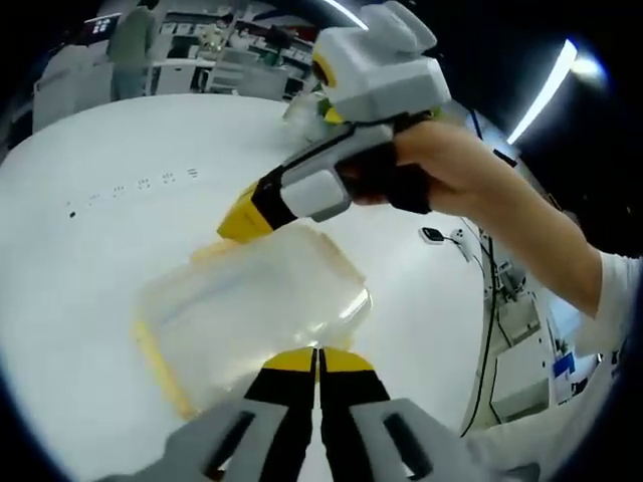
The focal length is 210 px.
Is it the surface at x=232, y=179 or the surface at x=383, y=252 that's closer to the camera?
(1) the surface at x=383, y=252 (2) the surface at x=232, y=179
(2)
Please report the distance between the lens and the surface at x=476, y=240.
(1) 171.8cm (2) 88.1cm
(2)
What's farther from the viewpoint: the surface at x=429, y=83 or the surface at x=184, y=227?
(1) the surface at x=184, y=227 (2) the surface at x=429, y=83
(1)
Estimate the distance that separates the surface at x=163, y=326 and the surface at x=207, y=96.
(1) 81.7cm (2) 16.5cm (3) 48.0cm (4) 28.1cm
(1)
